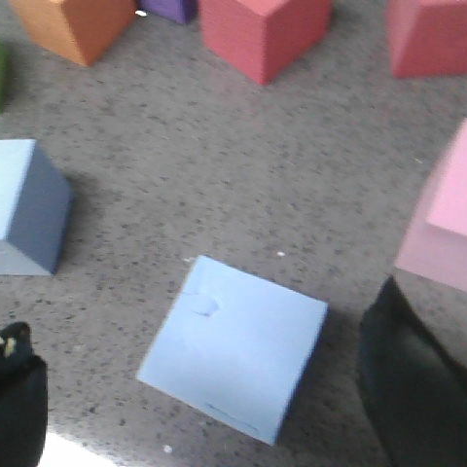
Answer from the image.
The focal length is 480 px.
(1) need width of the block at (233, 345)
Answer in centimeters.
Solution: 5.9
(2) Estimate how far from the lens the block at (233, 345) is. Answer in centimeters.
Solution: 19.8
